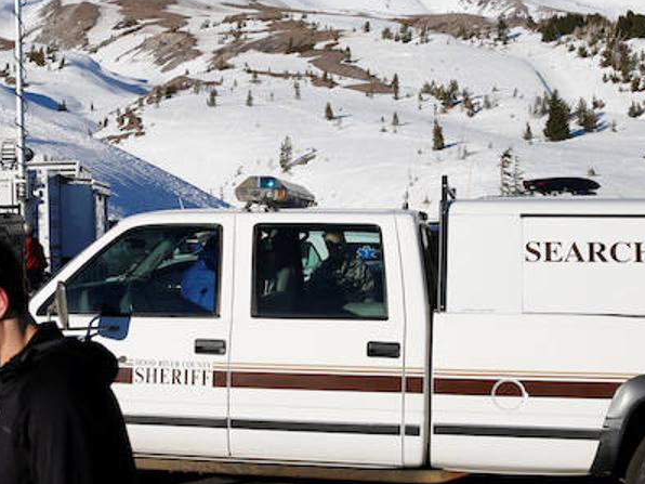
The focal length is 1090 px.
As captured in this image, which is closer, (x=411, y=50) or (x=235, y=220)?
(x=235, y=220)

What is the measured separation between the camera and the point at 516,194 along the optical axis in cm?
907

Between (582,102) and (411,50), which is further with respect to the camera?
(411,50)

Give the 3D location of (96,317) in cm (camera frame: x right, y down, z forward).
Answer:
(-134, 45, 647)

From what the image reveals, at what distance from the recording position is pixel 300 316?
6370 mm

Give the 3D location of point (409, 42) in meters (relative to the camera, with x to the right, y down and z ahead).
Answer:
(4.95, -11.36, 62.41)

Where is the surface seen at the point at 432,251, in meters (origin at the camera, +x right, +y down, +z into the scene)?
(0.67, 0.06, 6.74)

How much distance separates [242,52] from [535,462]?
213 ft

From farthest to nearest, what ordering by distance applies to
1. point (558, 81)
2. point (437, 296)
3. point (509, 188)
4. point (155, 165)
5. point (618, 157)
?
point (558, 81) → point (155, 165) → point (618, 157) → point (509, 188) → point (437, 296)

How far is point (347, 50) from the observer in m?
60.2

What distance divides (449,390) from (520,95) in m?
45.2

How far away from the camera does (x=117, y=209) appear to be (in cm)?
3168

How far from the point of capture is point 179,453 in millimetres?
6412

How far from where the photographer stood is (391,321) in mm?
6238

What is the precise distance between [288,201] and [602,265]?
2.22 m

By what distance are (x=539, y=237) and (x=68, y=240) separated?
553 inches

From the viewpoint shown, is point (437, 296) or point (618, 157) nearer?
point (437, 296)

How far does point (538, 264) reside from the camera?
623 centimetres

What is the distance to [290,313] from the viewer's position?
6394 millimetres

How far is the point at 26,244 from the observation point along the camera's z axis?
11.4 metres

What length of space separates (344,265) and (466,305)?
762mm

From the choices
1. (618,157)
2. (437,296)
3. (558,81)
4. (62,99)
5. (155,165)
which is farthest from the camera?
(62,99)

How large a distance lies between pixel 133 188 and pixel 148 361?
93.3 feet
